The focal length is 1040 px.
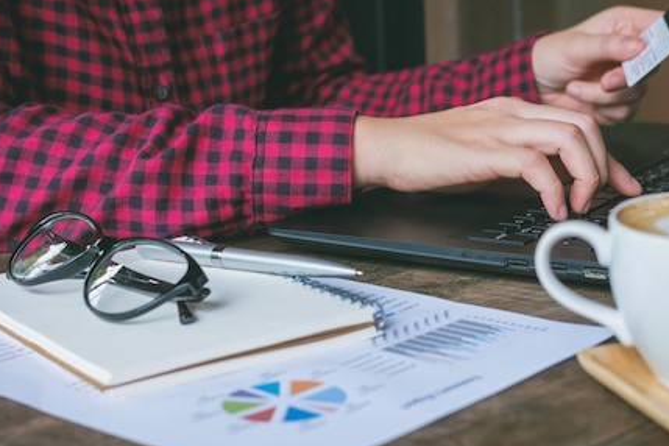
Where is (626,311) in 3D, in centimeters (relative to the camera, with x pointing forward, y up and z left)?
(50, -4, -14)

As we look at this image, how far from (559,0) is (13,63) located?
157cm

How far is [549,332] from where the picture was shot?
0.61 metres

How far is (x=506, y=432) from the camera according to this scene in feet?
1.59

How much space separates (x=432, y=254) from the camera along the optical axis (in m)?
0.77

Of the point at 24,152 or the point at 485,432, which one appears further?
the point at 24,152

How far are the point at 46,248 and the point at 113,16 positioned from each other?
1.94ft

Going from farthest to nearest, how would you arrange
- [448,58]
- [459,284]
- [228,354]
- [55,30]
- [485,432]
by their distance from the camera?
1. [448,58]
2. [55,30]
3. [459,284]
4. [228,354]
5. [485,432]

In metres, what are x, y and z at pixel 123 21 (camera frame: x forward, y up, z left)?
(1.30, 0.25, 0.26)

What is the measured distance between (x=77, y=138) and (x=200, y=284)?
1.30 ft

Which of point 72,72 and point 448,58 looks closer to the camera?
point 72,72

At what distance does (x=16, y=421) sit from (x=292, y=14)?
3.54 ft

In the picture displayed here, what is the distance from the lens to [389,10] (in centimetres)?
226

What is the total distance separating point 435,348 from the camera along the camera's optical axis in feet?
1.96

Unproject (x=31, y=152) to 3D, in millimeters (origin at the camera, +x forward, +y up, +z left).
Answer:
(973, 66, 279)

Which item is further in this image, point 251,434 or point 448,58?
point 448,58

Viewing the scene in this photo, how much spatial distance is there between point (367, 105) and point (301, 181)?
0.55 metres

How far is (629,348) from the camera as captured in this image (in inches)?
21.7

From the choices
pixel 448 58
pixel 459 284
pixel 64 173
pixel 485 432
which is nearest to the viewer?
pixel 485 432

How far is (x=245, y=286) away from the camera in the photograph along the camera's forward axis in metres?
0.70

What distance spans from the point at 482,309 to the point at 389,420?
181 millimetres

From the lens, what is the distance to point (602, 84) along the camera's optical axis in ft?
3.66

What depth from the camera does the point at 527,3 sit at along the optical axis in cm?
238
